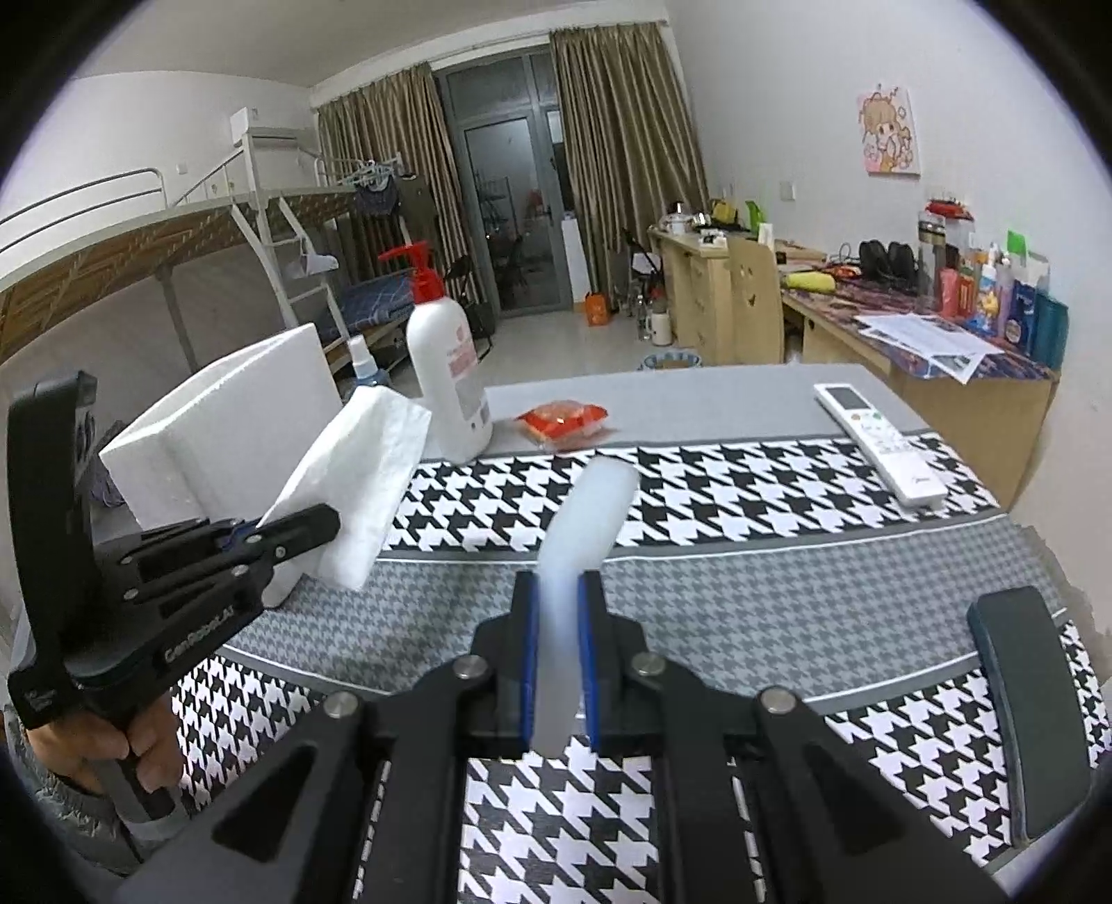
If the white remote drifted to the right in the image, would it gain clearance from the foam tube?
A: no
B: yes
Answer: B: yes
Which arrow key, right or left, moves a cursor on this image from the white remote toward the small red-orange packet at (x=557, y=425)?
A: right
B: left
Answer: B: left
If a photographer sorted just the white remote and the foam tube into near and far layers, would the foam tube go in the background or the foreground?
A: the foreground
B: the background
Answer: A: the foreground
Would it be correct to say the foam tube sits farther from the lens than the white remote?
A: yes
B: no
Answer: B: no
